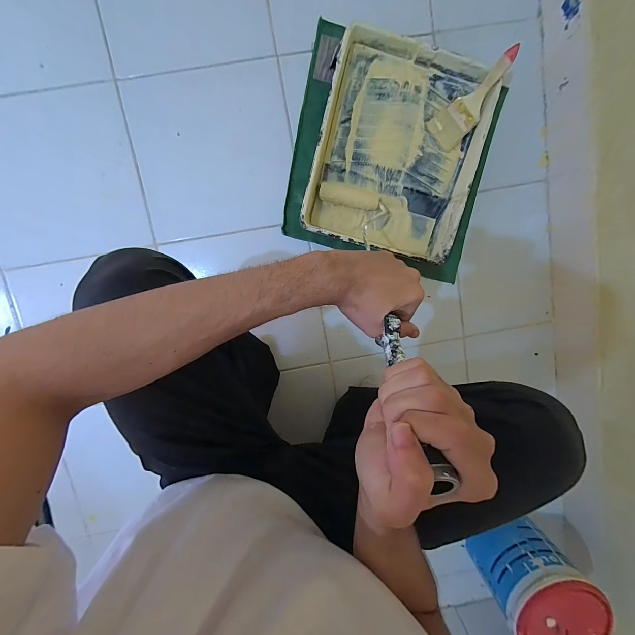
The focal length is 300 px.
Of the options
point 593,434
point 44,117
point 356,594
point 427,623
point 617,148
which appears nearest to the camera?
point 356,594

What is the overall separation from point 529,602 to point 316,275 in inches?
29.01

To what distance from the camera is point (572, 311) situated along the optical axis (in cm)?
60.8

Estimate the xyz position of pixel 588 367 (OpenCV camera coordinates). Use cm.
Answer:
(53.5, 9.8, 59.1)

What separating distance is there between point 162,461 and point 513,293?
72.2 cm

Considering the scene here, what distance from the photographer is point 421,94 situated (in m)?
0.537

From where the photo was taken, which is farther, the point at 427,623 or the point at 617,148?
the point at 617,148

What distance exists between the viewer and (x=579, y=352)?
0.606m

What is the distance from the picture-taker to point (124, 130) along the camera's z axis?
557 mm

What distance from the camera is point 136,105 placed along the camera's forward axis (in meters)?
0.546

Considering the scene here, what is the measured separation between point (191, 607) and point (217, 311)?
20.4 centimetres

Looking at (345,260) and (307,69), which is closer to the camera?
(345,260)

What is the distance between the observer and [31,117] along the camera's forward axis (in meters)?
0.540

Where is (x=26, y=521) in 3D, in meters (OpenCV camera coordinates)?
(-0.171, 0.120, 0.176)

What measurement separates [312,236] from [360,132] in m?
0.204

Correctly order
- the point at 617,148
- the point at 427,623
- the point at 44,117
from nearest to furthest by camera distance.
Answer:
the point at 427,623
the point at 617,148
the point at 44,117

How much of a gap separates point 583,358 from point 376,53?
696mm

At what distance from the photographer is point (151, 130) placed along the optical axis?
552 mm

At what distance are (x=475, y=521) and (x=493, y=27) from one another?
82.6 centimetres

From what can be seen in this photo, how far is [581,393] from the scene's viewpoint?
0.614 m

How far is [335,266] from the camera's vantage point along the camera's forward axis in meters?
0.282

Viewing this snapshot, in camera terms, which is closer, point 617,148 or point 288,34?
point 617,148

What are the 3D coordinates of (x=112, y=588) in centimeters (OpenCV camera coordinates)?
(-13.7, 18.1, 20.0)
